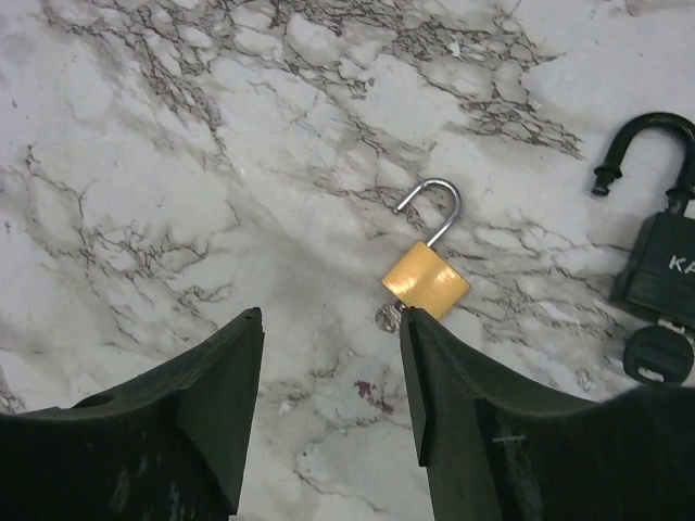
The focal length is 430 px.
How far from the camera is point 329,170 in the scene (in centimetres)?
24.5

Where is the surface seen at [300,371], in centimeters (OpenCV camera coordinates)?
(-2.9, 6.1, 24.1)

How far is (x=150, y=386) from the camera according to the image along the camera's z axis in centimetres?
8.3

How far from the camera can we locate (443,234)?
233 mm

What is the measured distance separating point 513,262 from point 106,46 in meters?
0.287

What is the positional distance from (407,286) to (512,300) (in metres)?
0.056

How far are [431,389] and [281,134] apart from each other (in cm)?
19.2

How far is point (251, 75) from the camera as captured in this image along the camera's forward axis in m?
0.256

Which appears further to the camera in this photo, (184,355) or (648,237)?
(648,237)

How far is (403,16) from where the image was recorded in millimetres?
244

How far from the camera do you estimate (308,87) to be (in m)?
0.250

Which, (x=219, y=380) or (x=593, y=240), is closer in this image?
(x=219, y=380)

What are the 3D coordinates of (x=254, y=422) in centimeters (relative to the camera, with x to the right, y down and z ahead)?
(-5.5, 9.1, 24.3)

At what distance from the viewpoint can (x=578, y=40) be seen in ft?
0.746

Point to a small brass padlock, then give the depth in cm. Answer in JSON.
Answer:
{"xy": [427, 280], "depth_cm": 22.2}

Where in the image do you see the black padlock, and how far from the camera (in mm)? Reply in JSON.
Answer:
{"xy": [665, 255], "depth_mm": 194}

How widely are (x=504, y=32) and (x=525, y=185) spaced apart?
0.286 ft

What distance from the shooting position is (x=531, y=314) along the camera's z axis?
223mm

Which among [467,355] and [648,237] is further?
[648,237]

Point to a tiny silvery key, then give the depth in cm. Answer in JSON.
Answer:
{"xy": [389, 318], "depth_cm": 23.4}
